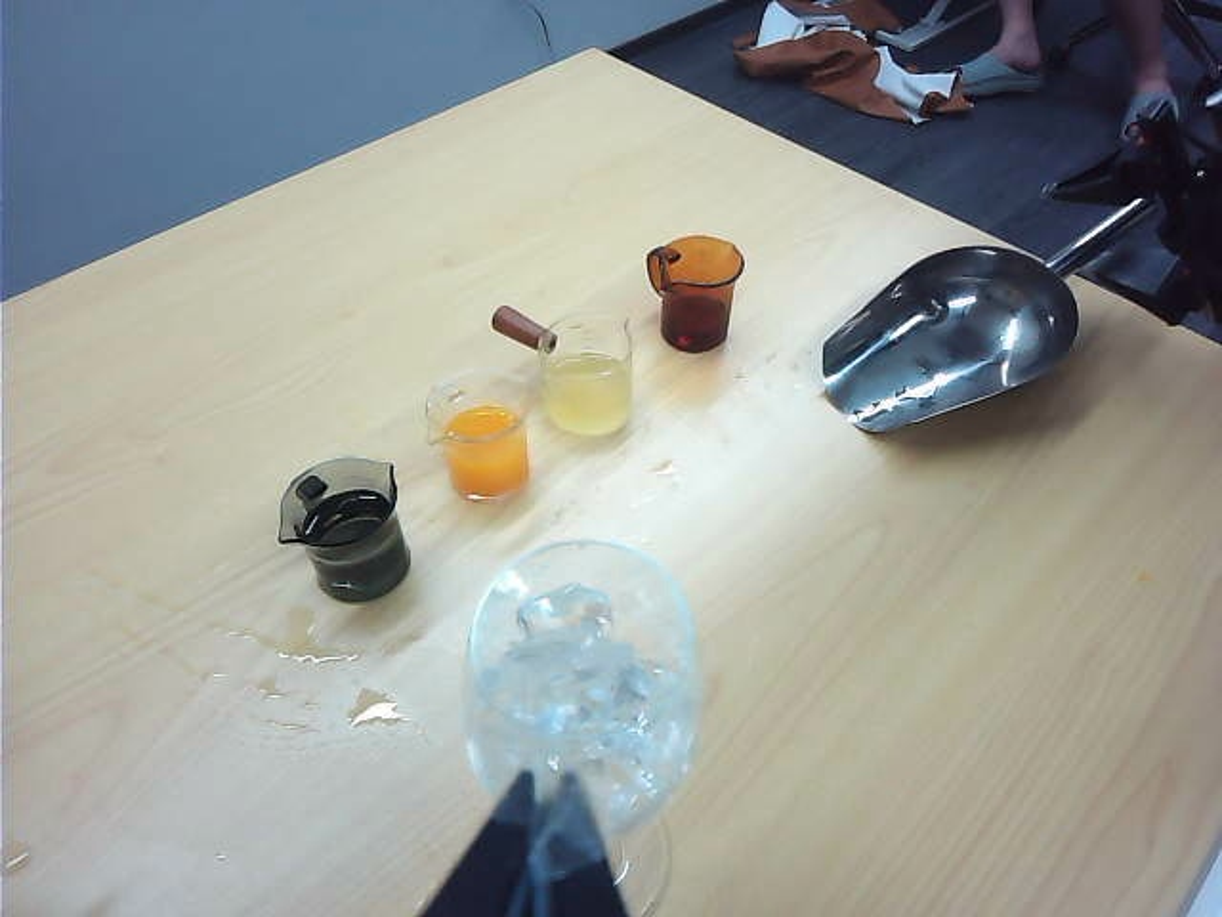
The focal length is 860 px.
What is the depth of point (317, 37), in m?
1.88
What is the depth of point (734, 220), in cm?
73.4
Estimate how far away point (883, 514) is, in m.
0.53
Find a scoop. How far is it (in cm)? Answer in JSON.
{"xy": [978, 319], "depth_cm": 59.2}
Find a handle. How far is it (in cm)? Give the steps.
Position in the image: (510, 323)
Opposite edges: (493, 314), (555, 345)
Apparent size = √((555 - 493)² + (345 - 314)²) = 69 px
Real size ≈ 4.8 cm
Distance from the camera = focal length · real size / apparent size = 860 · 4.8 / 69 = 59.8 cm
